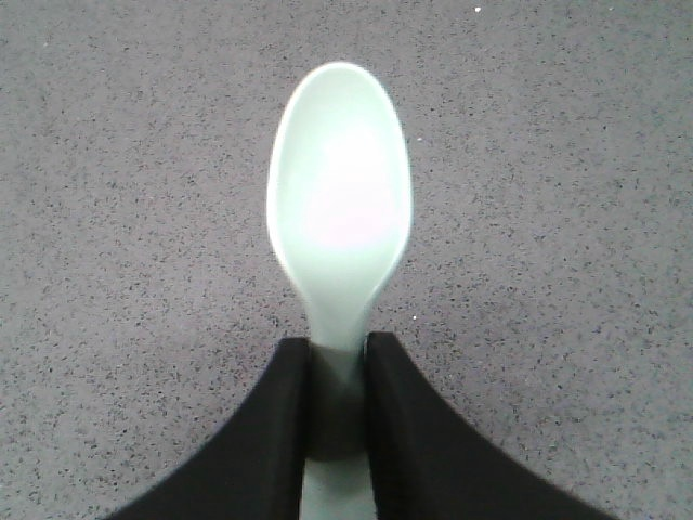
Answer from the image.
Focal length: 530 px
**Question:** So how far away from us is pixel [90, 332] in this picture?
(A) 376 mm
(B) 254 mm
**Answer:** (A)

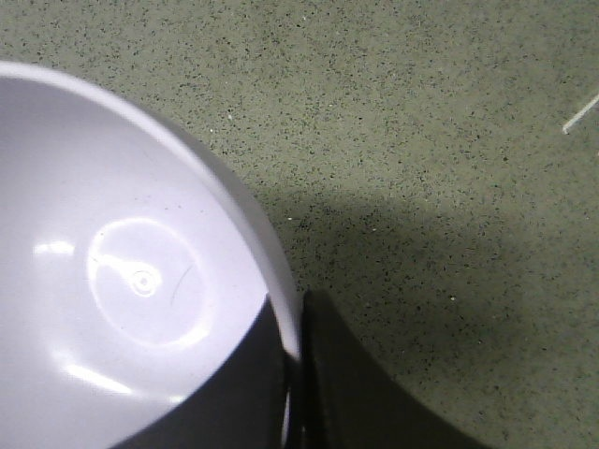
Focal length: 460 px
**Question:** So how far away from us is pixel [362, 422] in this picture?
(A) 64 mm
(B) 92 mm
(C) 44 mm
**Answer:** (A)

